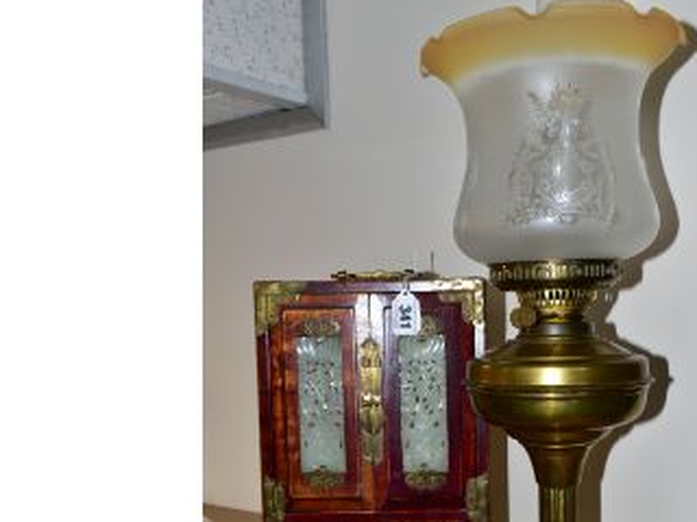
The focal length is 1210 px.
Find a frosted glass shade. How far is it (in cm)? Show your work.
Position in the image: (554, 129)
Endpoints: (549, 257), (558, 3)
Size in the image = sqrt((558 - 549)**2 + (257 - 3)**2) = 254 px
Physical size ~ 17.5 cm
Depth = focal length * physical size / size in the image = 1210 * 17.5 / 254 = 83.4 cm
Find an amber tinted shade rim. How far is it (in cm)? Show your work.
Position in the image: (552, 38)
Endpoints: (421, 48), (682, 27)
Size in the image = sqrt((682 - 421)**2 + (48 - 27)**2) = 262 px
Physical size ~ 17.5 cm
Depth = focal length * physical size / size in the image = 1210 * 17.5 / 262 = 80.8 cm
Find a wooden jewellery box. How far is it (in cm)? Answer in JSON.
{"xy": [373, 446], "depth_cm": 95.9}
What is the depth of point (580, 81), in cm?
81.5
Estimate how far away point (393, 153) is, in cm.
121.0
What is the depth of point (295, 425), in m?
0.964
